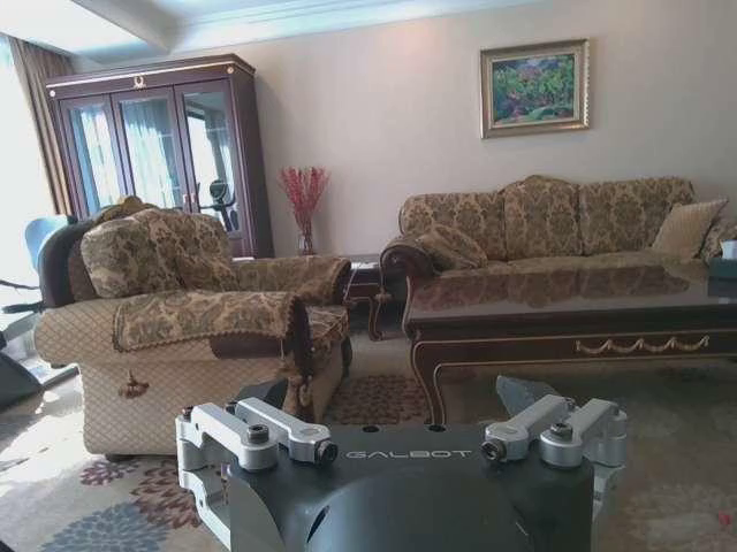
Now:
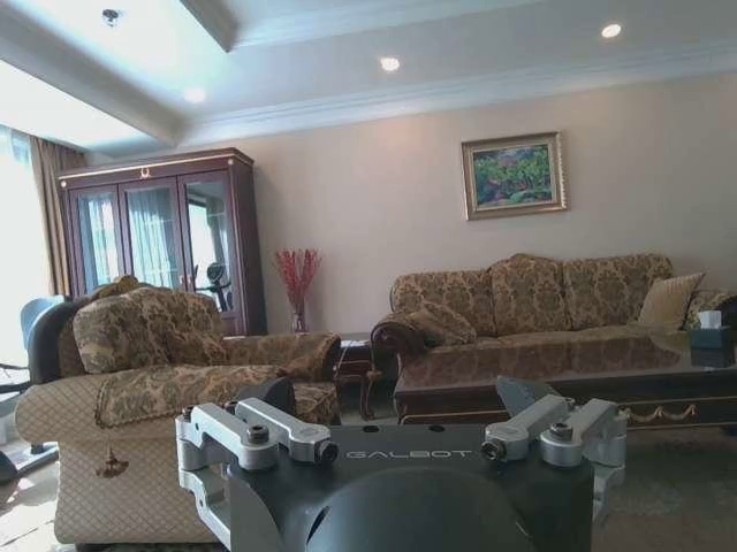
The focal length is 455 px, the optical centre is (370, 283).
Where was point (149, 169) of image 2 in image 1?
[143, 78]
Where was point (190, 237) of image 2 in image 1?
[191, 153]
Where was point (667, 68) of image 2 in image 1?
out of view
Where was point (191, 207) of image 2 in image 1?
[190, 120]
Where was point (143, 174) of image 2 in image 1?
[137, 83]
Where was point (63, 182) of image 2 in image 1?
[52, 91]
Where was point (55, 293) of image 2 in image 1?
[57, 212]
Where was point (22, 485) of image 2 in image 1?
[47, 398]
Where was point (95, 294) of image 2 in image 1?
[99, 217]
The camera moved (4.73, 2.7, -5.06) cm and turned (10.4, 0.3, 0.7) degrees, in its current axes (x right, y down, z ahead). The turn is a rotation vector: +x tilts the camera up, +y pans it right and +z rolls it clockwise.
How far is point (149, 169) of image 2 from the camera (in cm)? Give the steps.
Match in image 1: (143, 78)
Lens distortion: small
Corrected for the turn = (143, 78) rotated by (-10.4, -0.3, -0.7) degrees = (152, 173)
Parallax in y = 173 - 169 = 4 px, too small to triangulate
Depth ≈ 349.6 cm
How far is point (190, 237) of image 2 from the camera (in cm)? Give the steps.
Match in image 1: (191, 153)
Lens distortion: small
Corrected for the turn = (191, 153) rotated by (-10.4, -0.3, -0.7) degrees = (193, 241)
Parallax in y = 241 - 237 = 4 px, too small to triangulate
Depth ≈ 350.9 cm
